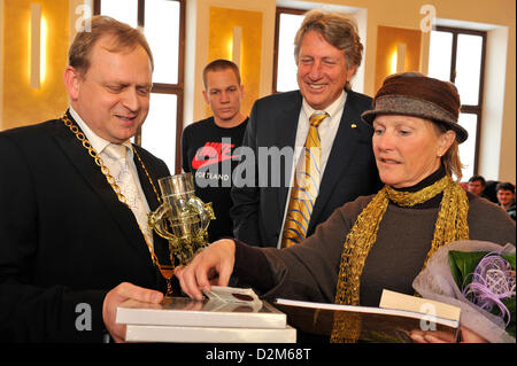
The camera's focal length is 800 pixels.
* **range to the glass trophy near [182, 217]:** 1.478 metres
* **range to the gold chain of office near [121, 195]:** 1.594 metres
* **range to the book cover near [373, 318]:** 1.175 metres
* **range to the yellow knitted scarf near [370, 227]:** 1.725 metres
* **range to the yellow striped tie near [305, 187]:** 2.241 metres
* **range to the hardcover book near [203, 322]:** 1.082 metres
